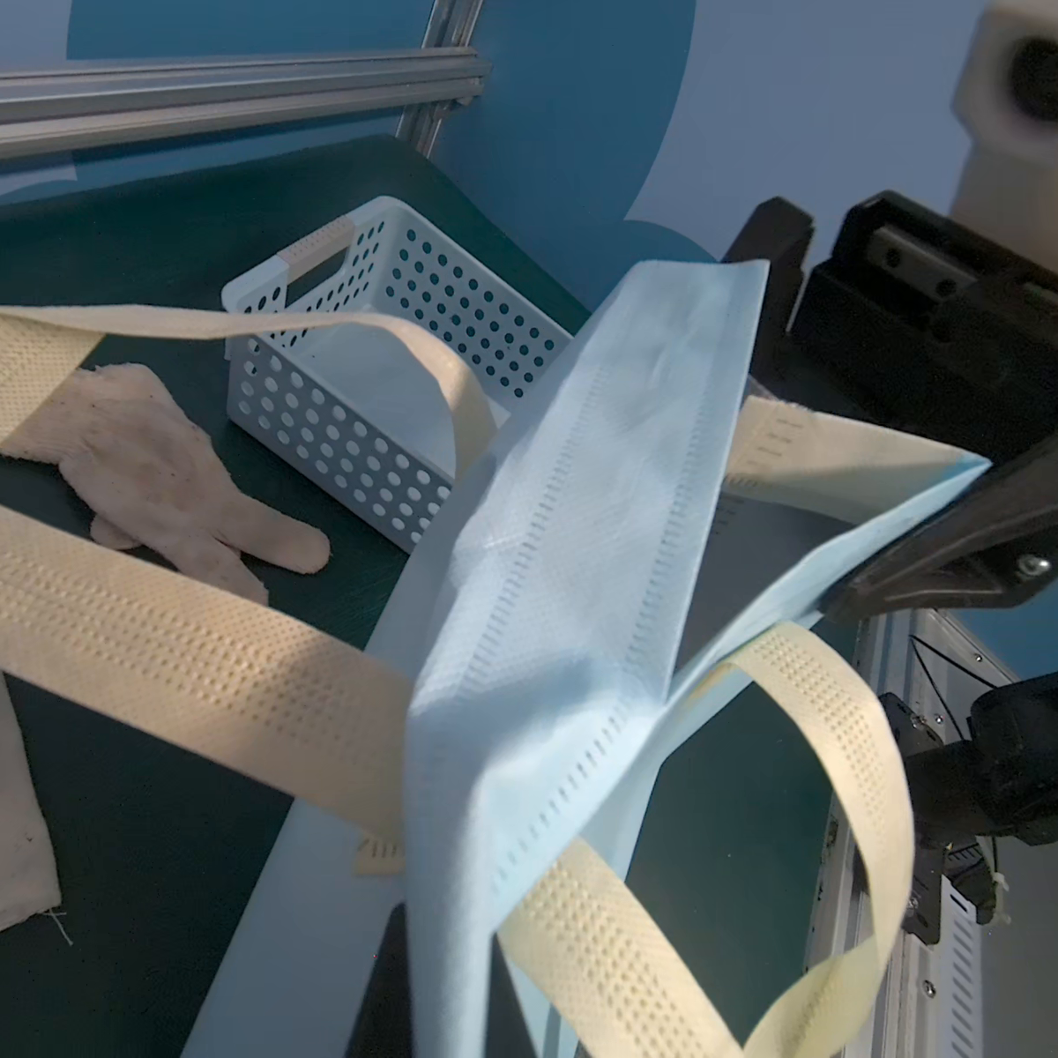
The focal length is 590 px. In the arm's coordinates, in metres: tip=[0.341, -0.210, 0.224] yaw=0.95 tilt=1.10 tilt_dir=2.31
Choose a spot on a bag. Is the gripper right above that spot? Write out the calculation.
Bag: pixel (529, 703)
Spot straight below the gripper: (452, 912)
Error right in the image ≈ -0.001 m
Error up in the image ≈ 0.022 m
Image right, in the arm's axes = (cos(yaw), sin(yaw)) = (cos(0.95), sin(0.95)) = (0.582, 0.813)
Image up, in the arm's axes = (-sin(yaw), cos(yaw)) = (-0.813, 0.582)
Move = error right * image right + error up * image up = -0.001 * (0.582, 0.813) + 0.022 * (-0.813, 0.582) = (-0.018, 0.012) m
Target = tip + move = (0.341, -0.210) + (-0.018, 0.012) = (0.323, -0.198) m
Length of the move = sqrt((-0.018)^2 + 0.012^2) = 0.022 m
Lined up (within 0.02 m)? 0.022 >= 0.02, so no
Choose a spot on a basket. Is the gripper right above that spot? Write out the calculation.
Basket: pixel (335, 398)
Spot straight below the gripper: (452, 912)
Error right in the image ≈ -0.015 m
Error up in the image ≈ 0.251 m
Image right, in the arm's axes = (cos(yaw), sin(yaw)) = (cos(0.95), sin(0.95)) = (0.582, 0.813)
Image up, in the arm's axes = (-sin(yaw), cos(yaw)) = (-0.813, 0.582)
Move = error right * image right + error up * image up = -0.015 * (0.582, 0.813) + 0.251 * (-0.813, 0.582) = (-0.213, 0.134) m
Target = tip + move = (0.341, -0.210) + (-0.213, 0.134) = (0.128, -0.076) m
Length of the move = sqrt((-0.213)^2 + 0.134^2) = 0.252 m
Lined up (within 0.02 m)? 0.252 >= 0.02, so no
